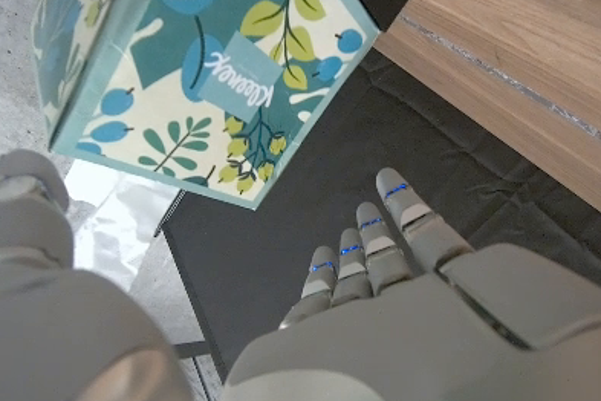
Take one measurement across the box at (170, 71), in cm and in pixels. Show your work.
Actual size ≈ 15.0 cm
Edges: (37, 71), (350, 71)
Apparent size = 350 - 37 = 313 px
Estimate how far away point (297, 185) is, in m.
0.856
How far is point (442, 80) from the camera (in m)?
0.573
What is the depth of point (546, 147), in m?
0.448
